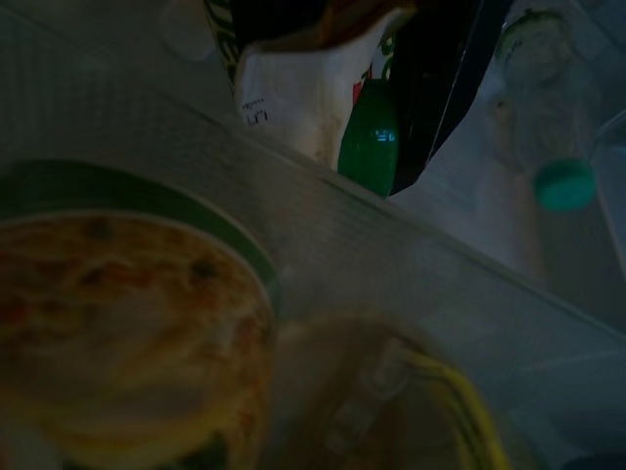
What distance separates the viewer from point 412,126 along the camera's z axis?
7.2cm
